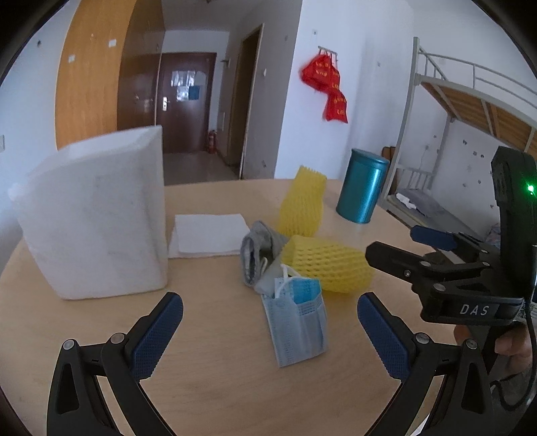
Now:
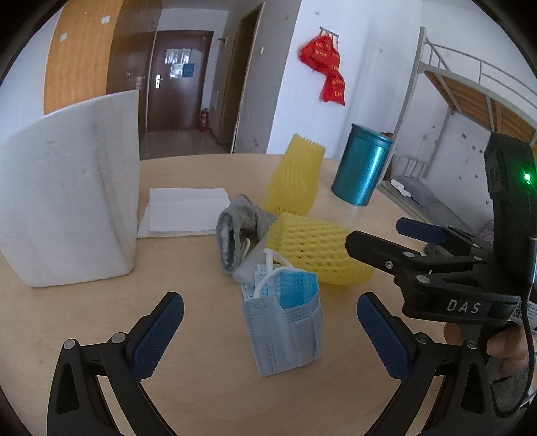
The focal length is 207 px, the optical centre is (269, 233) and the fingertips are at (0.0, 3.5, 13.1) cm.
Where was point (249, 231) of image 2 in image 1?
[266, 251]
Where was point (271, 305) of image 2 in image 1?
[288, 303]
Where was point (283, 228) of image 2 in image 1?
[294, 248]
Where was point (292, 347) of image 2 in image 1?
[304, 338]
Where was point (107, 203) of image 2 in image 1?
[150, 229]
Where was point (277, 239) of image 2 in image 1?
[289, 257]
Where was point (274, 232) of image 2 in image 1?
[287, 251]
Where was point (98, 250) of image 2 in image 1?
[139, 267]
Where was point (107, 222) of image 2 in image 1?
[149, 245]
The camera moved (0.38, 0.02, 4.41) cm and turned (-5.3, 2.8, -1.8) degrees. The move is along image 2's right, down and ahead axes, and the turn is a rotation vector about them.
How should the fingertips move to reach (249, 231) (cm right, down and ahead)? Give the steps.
Match in image 1: (266, 251)
Lens distortion: small
Without the rotation = (266, 251) rotated by (5.3, -2.8, 1.8) degrees = (256, 232)
Parallax in x = 256 - 249 = 7 px, too small to triangulate
Estimated depth ≈ 21.1 cm
Right of the camera = (x - centre x) × depth / focal length = (249 - 269) × 21.1 / 207 = -2.0 cm
Down from the camera = (y - centre y) × depth / focal length = (231 - 233) × 21.1 / 207 = -0.2 cm
From the fingertips = (right, down, depth) - fingertips = (-2.0, -0.2, 21.1) - (0.0, 3.5, 13.1) = (-2.0, -3.7, 8.0) cm
If I closed now, would that point be between the fingertips? no
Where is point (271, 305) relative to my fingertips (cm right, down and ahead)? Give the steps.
Match in image 1: (288, 303)
Lens distortion: small
Without the rotation = (288, 303) rotated by (5.3, -2.8, 1.8) degrees = (276, 282)
Parallax in y = 282 - 305 = -23 px
Pixels from centre = 282 - 233 = 49 px
Depth = (focal length × move down - pixels from centre × move ahead) / parallax = (207 × 0.02 - 49 × 4.41) / (-23) = (4.14 - 216.09) / (-23) = -211.95 / (-23) = 9.2 cm
Right of the camera = (x - centre x) × depth / focal length = (271 - 269) × 9.2 / 207 = 0.1 cm
Down from the camera = (y - centre y) × depth / focal length = (305 - 233) × 9.2 / 207 = 3.2 cm
From the fingertips = (right, down, depth) - fingertips = (0.1, 3.2, 9.2) - (0.0, 3.5, 13.1) = (0.1, -0.3, -3.9) cm
If I closed now, would that point be between the fingertips? maybe
